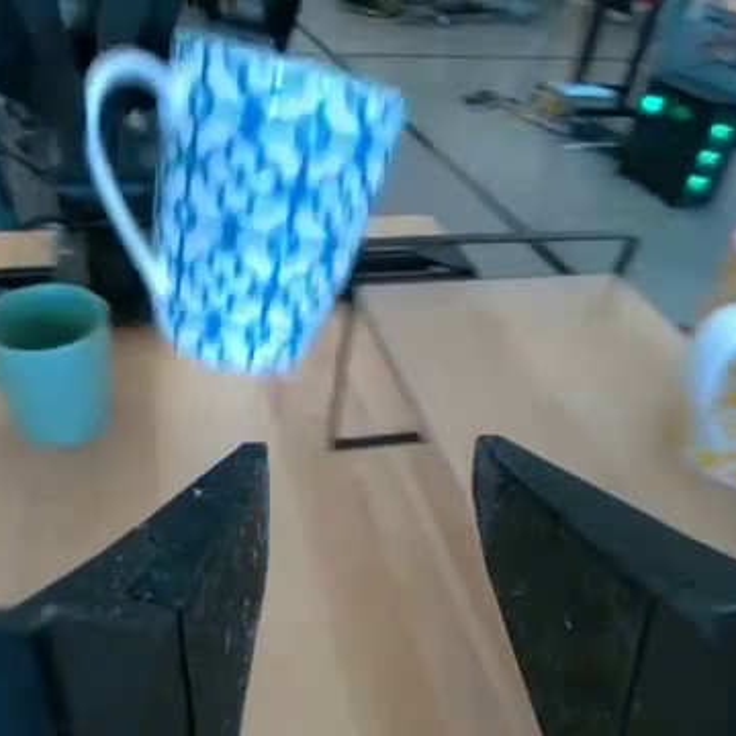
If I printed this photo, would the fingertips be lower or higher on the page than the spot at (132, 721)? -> The fingertips are higher in the photo.
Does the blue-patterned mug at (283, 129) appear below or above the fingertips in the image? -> In the image, the blue-patterned mug at (283, 129) is above the fingertips.
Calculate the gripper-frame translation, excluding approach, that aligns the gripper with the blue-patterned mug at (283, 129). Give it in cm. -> Shift it 1.7cm left and 5.2cm up.
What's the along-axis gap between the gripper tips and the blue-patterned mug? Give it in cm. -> Looks like 12.6cm.
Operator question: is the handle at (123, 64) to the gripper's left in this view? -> Yes
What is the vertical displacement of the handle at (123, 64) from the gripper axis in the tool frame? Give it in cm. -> It's 7.2cm up.
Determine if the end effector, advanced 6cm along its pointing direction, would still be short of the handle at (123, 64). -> Yes
